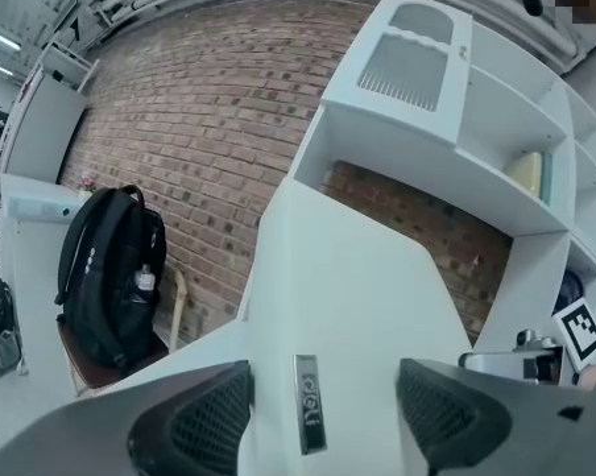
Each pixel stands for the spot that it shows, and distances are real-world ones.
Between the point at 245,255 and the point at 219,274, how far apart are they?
14.3 centimetres

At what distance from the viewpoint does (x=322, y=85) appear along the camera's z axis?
75.9 centimetres

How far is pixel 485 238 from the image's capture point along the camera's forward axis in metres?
0.562

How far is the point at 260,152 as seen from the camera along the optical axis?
0.786 metres

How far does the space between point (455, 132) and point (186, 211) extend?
3.176 ft

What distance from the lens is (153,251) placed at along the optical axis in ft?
1.959

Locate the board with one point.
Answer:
[356,306]

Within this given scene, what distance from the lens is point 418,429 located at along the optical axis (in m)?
0.052

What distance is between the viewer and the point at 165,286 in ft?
2.698

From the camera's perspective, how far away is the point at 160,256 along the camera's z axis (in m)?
0.628

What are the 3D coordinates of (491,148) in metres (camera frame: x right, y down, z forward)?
(0.693, -0.362, 0.513)

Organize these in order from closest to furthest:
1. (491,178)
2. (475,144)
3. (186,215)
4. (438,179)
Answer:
(491,178)
(438,179)
(475,144)
(186,215)

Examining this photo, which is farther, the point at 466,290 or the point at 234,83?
the point at 234,83

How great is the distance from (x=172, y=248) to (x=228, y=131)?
0.569 m

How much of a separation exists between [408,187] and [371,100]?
38.2cm

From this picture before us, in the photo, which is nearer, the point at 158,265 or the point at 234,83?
the point at 158,265

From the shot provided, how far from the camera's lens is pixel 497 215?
1.435 ft

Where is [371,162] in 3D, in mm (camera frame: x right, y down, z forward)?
(219, -237, 576)
